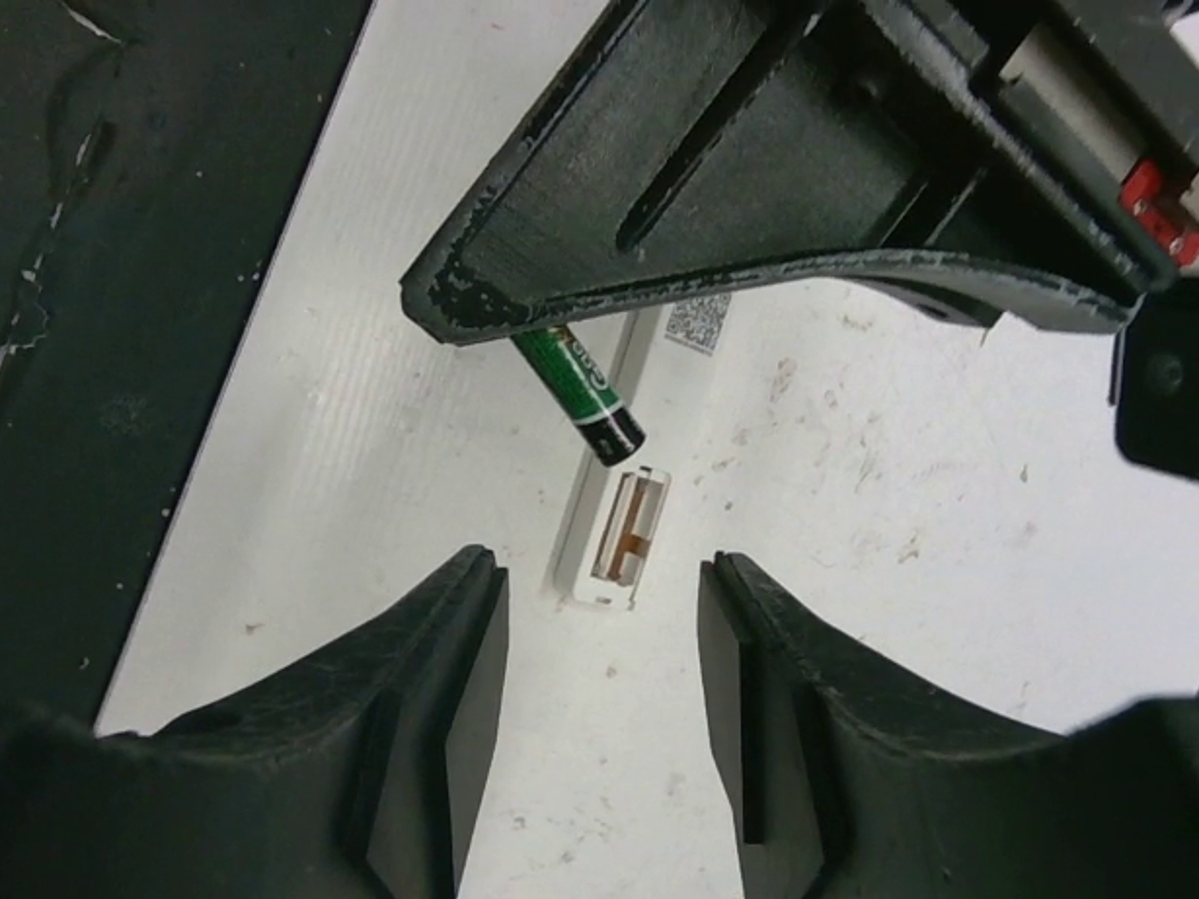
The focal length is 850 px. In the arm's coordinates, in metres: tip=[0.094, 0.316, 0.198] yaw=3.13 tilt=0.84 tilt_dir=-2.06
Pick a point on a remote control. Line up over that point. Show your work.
Remote control: pixel (593, 556)
Going straight down, the gripper lands at: (373, 445)
Error right in the picture ≈ 0.091 m
Error up in the picture ≈ -0.054 m
Picture right, in the arm's axes = (cos(yaw), sin(yaw)) = (cos(3.13), sin(3.13)) = (-1.000, 0.012)
Picture up, in the arm's axes = (-sin(yaw), cos(yaw)) = (-0.012, -1.000)
Move = error right * picture right + error up * picture up = 0.091 * (-1.000, 0.012) + (-0.054) * (-0.012, -1.000) = (-0.090, 0.055) m
Target = tip + move = (0.094, 0.316) + (-0.090, 0.055) = (0.004, 0.371) m
Distance to move = sqrt((-0.090)^2 + 0.055^2) = 0.105 m
Already lined up (within 0.02 m)? 0.105 >= 0.02, so no
